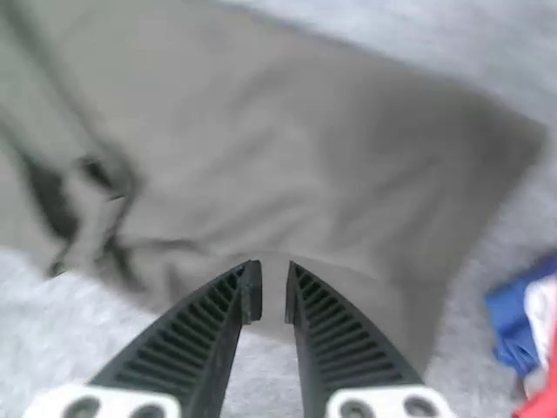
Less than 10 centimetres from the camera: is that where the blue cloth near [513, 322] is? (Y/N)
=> N
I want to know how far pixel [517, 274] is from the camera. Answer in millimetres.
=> ~224 millimetres
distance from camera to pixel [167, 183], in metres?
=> ~0.204 metres
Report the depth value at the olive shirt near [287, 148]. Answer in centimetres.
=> ~20.0 centimetres
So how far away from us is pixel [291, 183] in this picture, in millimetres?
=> ~206 millimetres
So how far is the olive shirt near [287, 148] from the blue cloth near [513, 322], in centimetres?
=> ~15.6 centimetres
